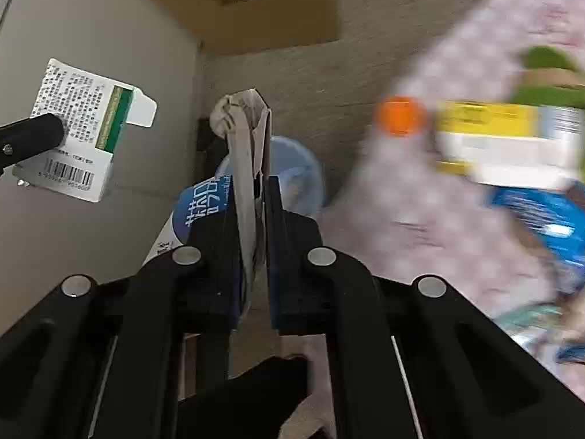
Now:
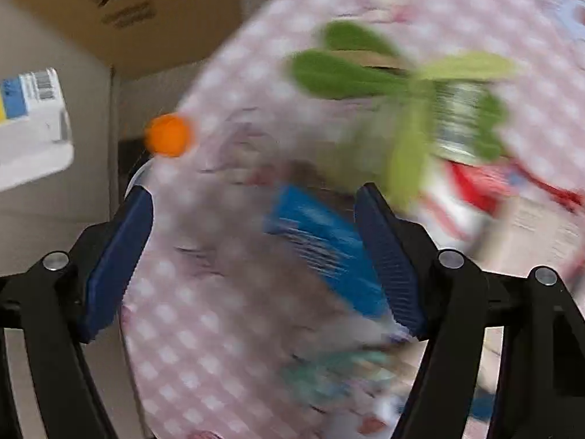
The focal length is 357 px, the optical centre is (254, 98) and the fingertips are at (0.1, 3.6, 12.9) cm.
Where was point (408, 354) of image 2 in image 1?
[573, 306]
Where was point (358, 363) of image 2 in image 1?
[537, 316]
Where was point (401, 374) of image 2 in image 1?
[567, 323]
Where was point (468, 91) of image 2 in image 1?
out of view
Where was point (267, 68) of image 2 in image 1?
[481, 67]
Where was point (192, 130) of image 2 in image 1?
[414, 114]
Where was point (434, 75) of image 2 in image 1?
out of view
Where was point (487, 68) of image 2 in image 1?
out of view
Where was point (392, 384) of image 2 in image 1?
[556, 334]
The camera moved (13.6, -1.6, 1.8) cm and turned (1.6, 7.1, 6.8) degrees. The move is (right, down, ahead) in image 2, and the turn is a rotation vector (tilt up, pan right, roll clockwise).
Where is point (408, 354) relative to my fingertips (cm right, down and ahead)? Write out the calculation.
Match in image 1: (573, 306)
Lens distortion: too large to triangulate
Depth by eye ~ 14.4 cm
Right of the camera ~ 8.5 cm
Down from the camera ~ 14.1 cm
From the fingertips = (right, down, depth) - fingertips = (8.5, 14.1, 14.4) - (0.1, 3.6, 12.9) = (8.4, 10.5, 1.5) cm
Between the fingers? no
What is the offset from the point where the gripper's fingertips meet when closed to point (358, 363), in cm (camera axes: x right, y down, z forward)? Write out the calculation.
Match in image 1: (537, 316)
Lens distortion: too large to triangulate
Depth by eye ~ 15.4 cm
Right of the camera ~ 5.9 cm
Down from the camera ~ 15.0 cm
From the fingertips = (right, down, depth) - fingertips = (5.9, 15.0, 15.4) - (0.1, 3.6, 12.9) = (5.8, 11.4, 2.5) cm
Between the fingers? no
